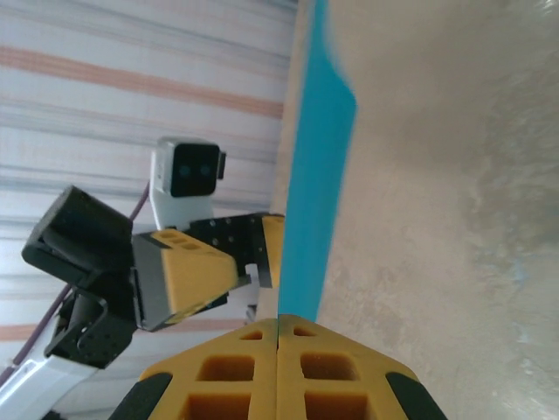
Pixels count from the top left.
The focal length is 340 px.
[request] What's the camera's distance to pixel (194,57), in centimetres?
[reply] roughly 69.1 centimetres
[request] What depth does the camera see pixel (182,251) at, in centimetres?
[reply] roughly 18.3 centimetres
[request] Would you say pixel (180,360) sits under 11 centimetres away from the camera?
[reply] yes
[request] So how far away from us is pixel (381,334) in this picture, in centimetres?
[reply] roughly 39.4 centimetres
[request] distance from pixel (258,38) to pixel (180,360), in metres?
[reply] roughly 0.764 metres
